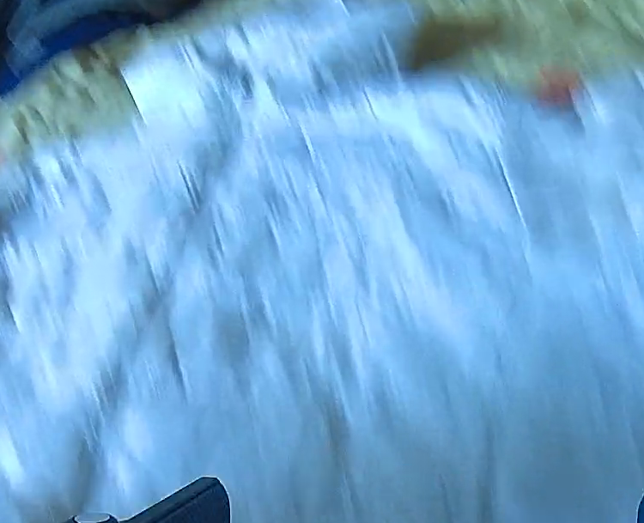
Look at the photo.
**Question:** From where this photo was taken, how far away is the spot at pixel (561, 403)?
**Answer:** 212 millimetres

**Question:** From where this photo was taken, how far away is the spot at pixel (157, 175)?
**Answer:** 422 millimetres

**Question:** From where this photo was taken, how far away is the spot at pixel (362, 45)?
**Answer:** 435 millimetres

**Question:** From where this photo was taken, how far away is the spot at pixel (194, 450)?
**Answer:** 250 millimetres

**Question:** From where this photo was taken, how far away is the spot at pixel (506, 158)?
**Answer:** 331 millimetres

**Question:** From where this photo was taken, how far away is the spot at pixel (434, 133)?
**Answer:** 362 millimetres

